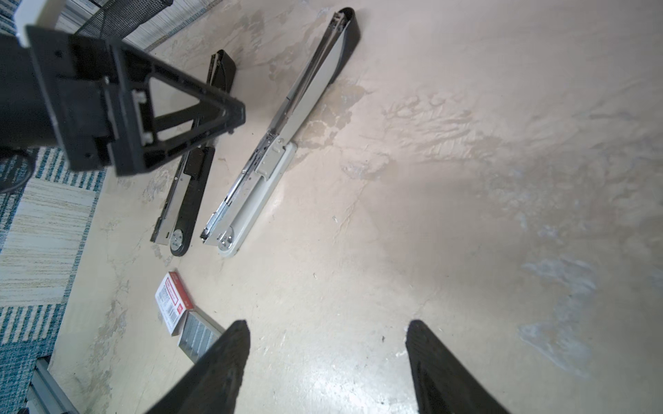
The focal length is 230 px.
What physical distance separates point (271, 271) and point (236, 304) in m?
0.060

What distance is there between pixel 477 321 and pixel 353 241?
0.102m

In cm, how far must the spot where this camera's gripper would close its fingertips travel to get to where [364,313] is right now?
10.6

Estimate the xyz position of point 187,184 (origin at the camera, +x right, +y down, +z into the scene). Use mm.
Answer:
(-197, -26, 328)

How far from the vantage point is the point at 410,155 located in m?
0.200

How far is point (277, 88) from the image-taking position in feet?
1.005

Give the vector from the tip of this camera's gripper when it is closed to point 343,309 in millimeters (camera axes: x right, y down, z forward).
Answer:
(15, 34, 105)

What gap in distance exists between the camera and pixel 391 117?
21.6 centimetres

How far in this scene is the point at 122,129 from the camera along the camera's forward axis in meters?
0.130

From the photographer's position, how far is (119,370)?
34.7cm

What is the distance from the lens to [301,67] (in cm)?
29.2

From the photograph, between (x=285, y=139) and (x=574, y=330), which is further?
(x=285, y=139)

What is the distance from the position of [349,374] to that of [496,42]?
0.274 m

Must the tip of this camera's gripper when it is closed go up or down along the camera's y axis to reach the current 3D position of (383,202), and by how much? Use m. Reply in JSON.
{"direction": "up", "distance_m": 0.052}

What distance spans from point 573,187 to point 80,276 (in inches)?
30.73

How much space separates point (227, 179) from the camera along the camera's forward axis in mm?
317

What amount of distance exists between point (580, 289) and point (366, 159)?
0.534 ft

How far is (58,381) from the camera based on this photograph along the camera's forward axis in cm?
44.0

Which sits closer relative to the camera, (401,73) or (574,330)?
(574,330)

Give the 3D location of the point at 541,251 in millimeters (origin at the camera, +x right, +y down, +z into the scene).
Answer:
(133, 28, 145)

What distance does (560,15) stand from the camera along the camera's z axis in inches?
6.59

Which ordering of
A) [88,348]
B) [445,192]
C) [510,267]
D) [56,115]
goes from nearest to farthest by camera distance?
[56,115] → [510,267] → [445,192] → [88,348]

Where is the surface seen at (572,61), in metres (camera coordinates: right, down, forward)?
(0.167, -0.091, 0.158)

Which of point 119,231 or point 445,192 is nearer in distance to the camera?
point 445,192

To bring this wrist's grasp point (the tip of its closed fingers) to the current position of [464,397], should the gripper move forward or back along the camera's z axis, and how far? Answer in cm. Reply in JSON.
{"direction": "back", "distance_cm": 3.5}

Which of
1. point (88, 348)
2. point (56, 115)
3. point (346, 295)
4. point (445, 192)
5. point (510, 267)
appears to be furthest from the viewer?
point (88, 348)

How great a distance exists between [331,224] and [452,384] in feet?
0.540
